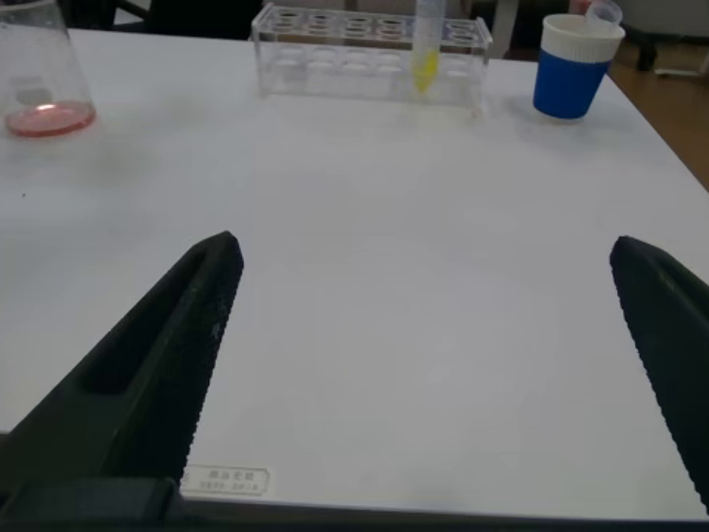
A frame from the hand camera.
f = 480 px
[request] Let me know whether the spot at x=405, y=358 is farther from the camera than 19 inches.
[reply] nope
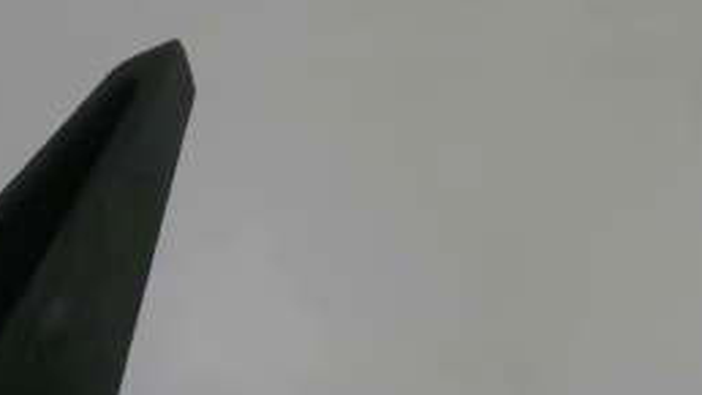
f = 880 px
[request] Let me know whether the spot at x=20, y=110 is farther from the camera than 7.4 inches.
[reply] yep
